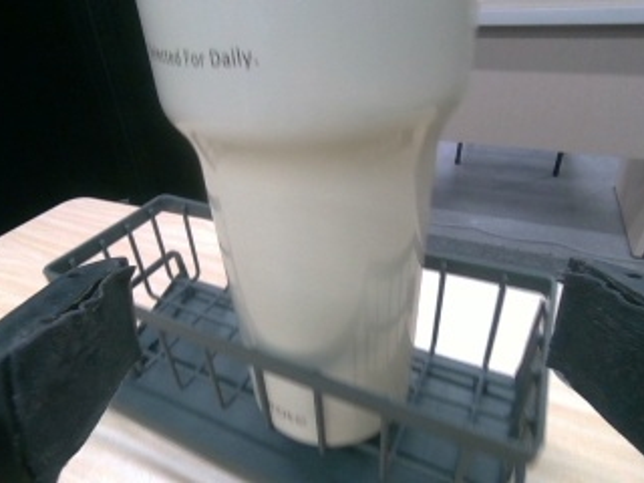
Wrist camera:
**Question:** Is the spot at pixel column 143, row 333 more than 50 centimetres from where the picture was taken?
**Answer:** no

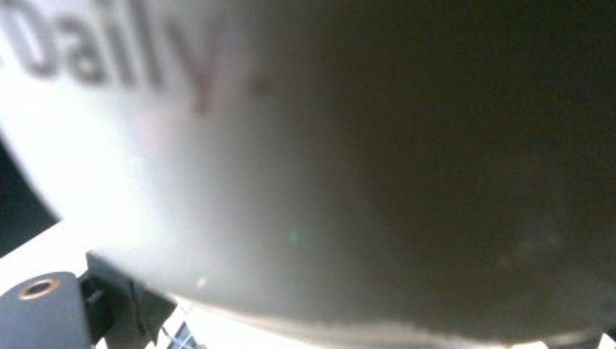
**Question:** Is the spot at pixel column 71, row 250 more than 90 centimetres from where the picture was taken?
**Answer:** no

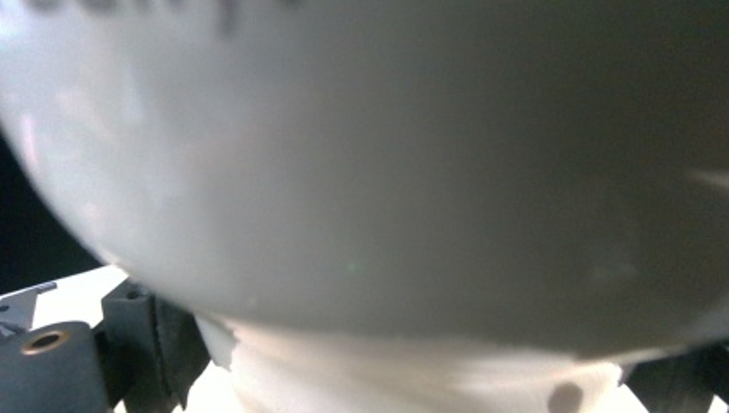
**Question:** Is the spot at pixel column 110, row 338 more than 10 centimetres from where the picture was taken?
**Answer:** no

